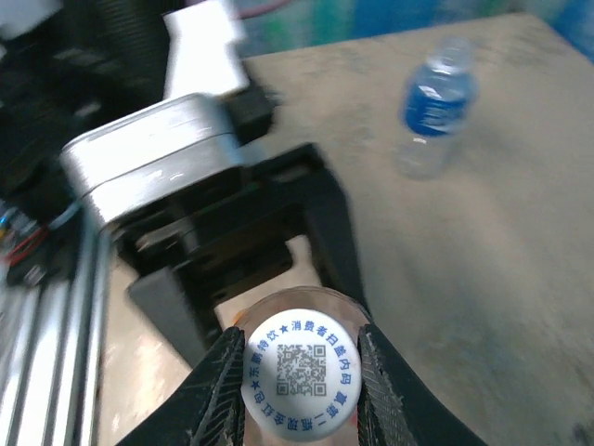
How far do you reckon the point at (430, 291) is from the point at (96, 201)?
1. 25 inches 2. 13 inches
2. 13 inches
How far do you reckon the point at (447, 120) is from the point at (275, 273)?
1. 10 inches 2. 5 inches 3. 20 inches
1. 10 inches
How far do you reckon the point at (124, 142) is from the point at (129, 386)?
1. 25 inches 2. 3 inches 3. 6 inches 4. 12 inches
4. 12 inches
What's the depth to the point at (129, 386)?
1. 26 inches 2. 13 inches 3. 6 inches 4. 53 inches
2. 13 inches
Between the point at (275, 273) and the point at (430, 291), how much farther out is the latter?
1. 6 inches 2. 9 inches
1. 6 inches
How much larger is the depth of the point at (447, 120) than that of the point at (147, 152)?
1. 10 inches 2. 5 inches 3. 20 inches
1. 10 inches
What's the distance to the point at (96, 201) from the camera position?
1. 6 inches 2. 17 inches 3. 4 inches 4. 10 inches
3. 4 inches
